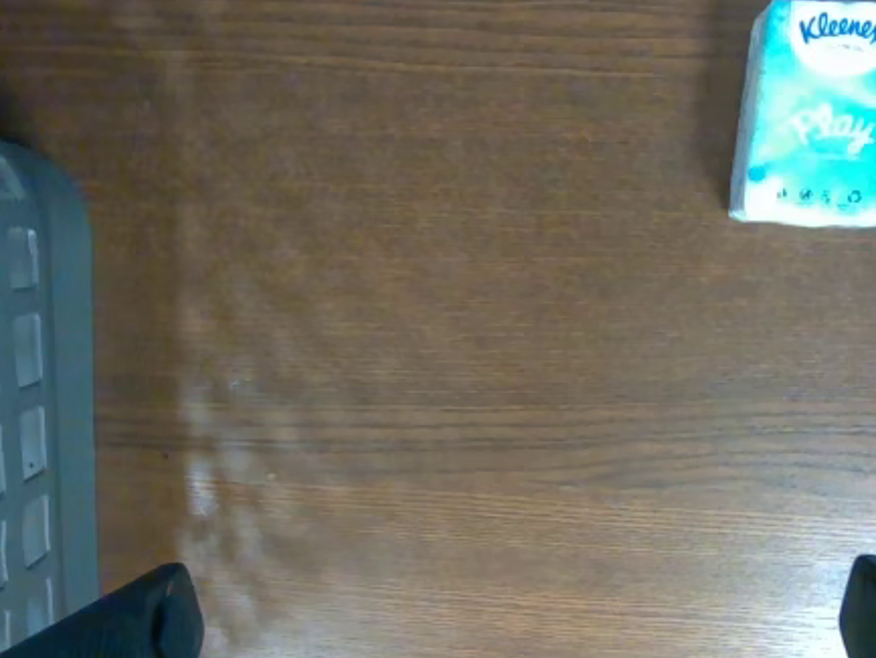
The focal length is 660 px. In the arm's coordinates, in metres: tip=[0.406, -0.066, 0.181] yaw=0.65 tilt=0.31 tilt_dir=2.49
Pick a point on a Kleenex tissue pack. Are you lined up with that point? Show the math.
Kleenex tissue pack: pixel (836, 49)
Going straight down, the gripper lands at: (562, 372)
Error right in the picture ≈ 0.095 m
Error up in the picture ≈ 0.120 m
Picture right, in the arm's axes = (cos(yaw), sin(yaw)) = (cos(0.65), sin(0.65)) = (0.796, 0.605)
Picture up, in the arm's axes = (-sin(yaw), cos(yaw)) = (-0.605, 0.796)
Move = error right · picture right + error up · picture up = 0.095 · (0.796, 0.605) + 0.120 · (-0.605, 0.796) = (0.003, 0.153) m
New position = tip + move = (0.406, -0.066) + (0.003, 0.153) = (0.409, 0.087) m
Length of the move = √(0.003² + 0.153²) = 0.153 m
Lined up (within 0.02 m)? 0.153 ≥ 0.02, so no
